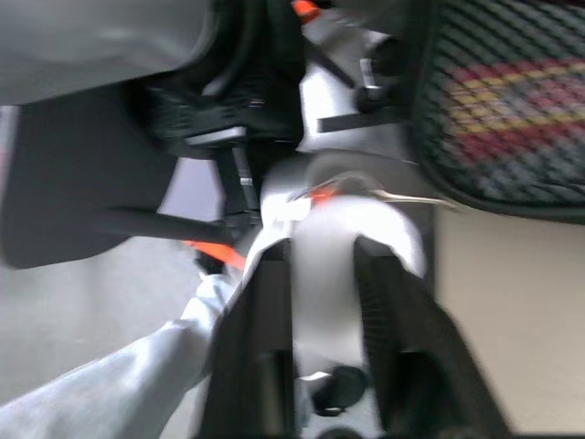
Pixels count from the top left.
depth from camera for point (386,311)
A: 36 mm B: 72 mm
B

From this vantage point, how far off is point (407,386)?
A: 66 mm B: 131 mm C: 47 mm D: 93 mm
A

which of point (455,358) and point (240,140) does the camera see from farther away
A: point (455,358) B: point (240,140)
B

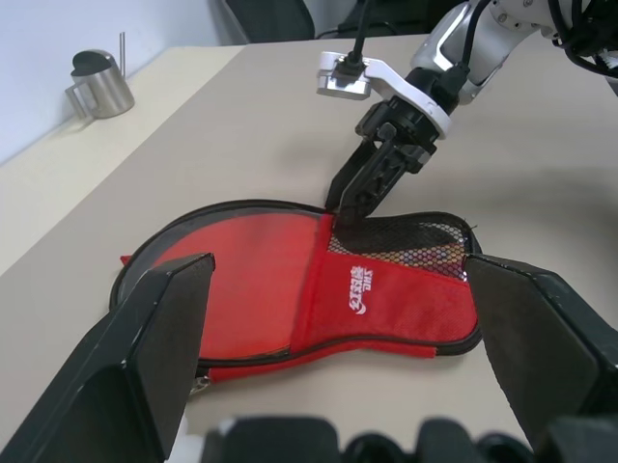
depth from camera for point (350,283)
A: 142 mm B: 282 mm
B

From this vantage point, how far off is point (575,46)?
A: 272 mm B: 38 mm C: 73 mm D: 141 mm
A

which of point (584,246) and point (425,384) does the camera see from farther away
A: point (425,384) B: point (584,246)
B

